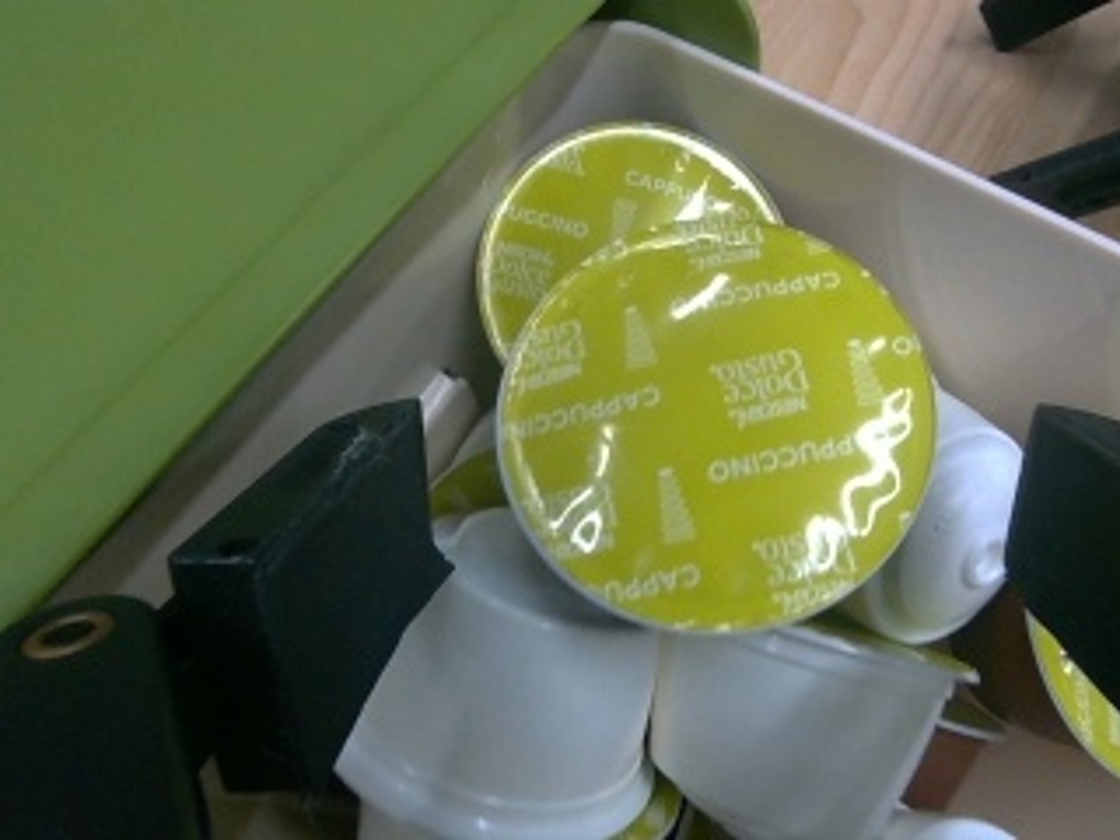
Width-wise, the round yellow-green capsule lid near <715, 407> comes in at 0.053 m.
